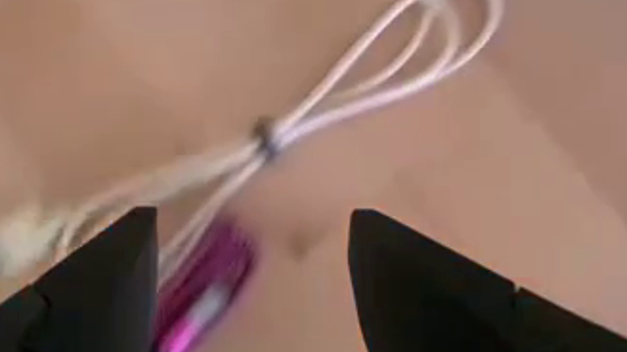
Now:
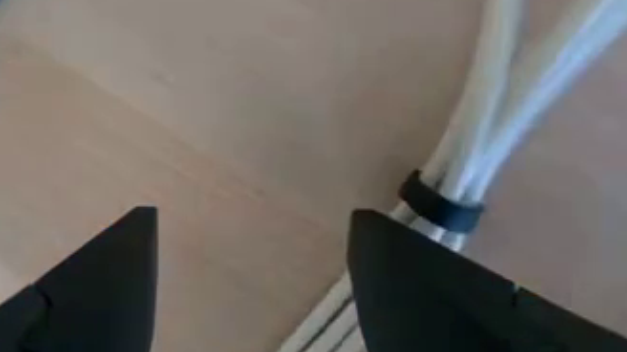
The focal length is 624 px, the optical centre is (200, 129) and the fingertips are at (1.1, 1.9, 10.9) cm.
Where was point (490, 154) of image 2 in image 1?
[300, 126]
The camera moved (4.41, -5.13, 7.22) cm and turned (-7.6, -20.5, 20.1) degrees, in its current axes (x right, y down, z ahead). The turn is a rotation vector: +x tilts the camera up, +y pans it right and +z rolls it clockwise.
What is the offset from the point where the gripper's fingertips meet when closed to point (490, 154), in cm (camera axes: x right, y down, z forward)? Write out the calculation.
In image 1: (300, 126)
Lens distortion: small
With the camera's turn undone = (300, 126) rotated by (7.6, 20.5, -20.1) degrees = (529, -45)
Parallax in y = -45 - 154 = -199 px
Pixels from centre = -45 - 129 = -174 px
Depth = (focal length × move down - pixels from centre × move ahead) / parallax = (624 × (-5.13) - (-174) × 7.22) / (-199) = (-3201.12 - (-1256.28)) / (-199) = -1944.84 / (-199) = 9.8 cm
Right of the camera = (x - centre x) × depth / focal length = (490 - 200) × 9.8 / 624 = 4.6 cm
Down from the camera = (y - centre y) × depth / focal length = (154 - 129) × 9.8 / 624 = 0.4 cm
From the fingertips = (right, down, depth) - fingertips = (4.6, 0.4, 9.8) - (1.1, 1.9, 10.9) = (3.5, -1.5, -1.1) cm
Between the fingers? maybe
